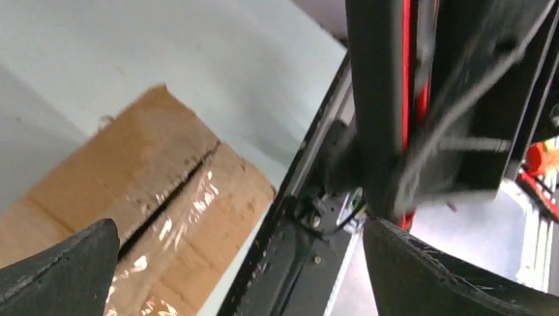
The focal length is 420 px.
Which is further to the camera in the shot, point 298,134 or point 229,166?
point 298,134

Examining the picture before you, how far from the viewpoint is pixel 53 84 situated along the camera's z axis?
1.563ft

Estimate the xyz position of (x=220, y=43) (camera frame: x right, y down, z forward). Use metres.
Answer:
(-0.090, -0.173, 0.630)

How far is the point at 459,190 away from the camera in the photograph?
0.592ft

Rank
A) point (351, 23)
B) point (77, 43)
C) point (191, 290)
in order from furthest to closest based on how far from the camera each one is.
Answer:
1. point (77, 43)
2. point (191, 290)
3. point (351, 23)

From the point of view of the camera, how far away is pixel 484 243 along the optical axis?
0.81m

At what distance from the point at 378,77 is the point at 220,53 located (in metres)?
0.52

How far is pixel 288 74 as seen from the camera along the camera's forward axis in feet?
2.24

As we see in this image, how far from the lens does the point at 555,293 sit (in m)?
2.31

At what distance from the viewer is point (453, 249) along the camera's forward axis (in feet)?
2.49

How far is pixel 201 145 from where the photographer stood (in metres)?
0.31

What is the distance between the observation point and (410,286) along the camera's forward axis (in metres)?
0.11

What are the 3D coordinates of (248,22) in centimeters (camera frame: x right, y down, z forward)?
(-5.2, -21.6, 67.1)

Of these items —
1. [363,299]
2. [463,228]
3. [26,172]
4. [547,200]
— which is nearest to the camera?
[26,172]

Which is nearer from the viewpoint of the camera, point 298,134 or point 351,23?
point 351,23

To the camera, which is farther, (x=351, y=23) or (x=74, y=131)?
(x=74, y=131)

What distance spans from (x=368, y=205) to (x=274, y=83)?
0.53 metres

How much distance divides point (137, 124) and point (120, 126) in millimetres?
13

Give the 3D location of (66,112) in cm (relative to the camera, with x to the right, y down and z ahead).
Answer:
(-25.3, -5.4, 47.4)

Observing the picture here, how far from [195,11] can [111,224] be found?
54.7cm

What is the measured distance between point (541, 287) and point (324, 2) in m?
0.70

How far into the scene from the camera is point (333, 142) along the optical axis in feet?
2.20

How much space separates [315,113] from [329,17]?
0.24 m
